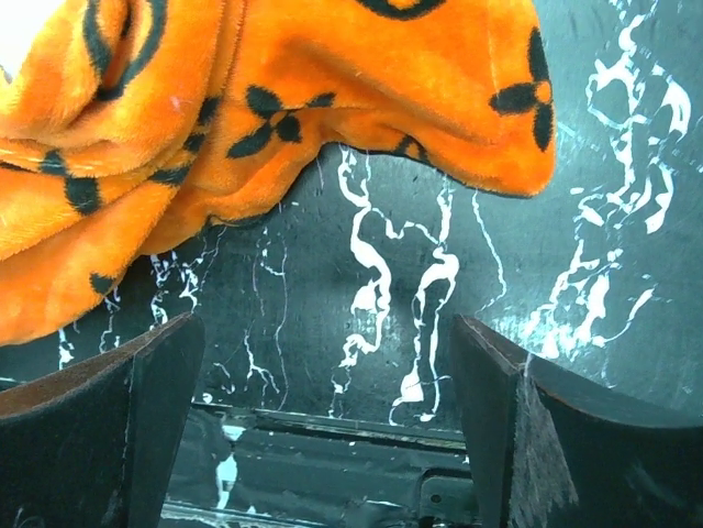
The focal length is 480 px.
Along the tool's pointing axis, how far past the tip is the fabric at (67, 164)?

It's 7.5 centimetres.

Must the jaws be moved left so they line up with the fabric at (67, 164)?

yes

